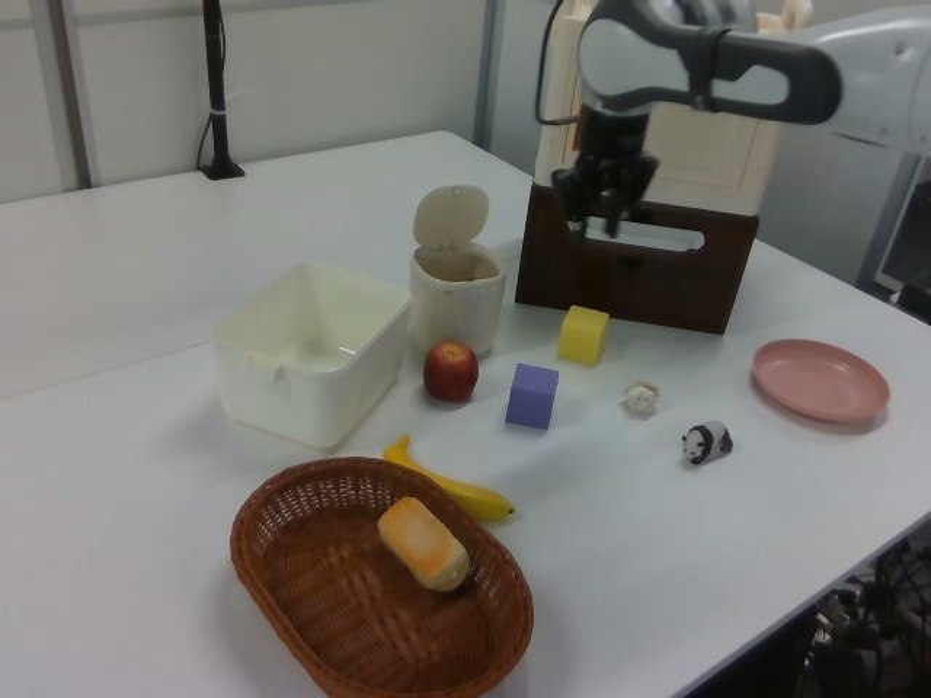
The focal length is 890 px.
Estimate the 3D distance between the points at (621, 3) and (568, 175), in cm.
25.0
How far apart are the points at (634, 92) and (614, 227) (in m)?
0.309
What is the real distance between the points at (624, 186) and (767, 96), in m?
0.344
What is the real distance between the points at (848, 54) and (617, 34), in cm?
19.8
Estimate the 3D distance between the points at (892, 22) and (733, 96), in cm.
12.2
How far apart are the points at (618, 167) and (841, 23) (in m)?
0.363
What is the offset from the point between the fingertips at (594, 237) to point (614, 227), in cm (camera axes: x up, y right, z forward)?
1.2, 2.4, -0.6
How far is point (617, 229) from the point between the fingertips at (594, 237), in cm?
3.0
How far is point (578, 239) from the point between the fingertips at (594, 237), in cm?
3.1
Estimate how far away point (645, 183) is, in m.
1.056
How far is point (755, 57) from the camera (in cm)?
69.1
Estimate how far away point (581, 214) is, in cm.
103.9
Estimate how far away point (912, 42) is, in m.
0.637
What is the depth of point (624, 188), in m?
1.037
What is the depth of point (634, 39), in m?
0.763
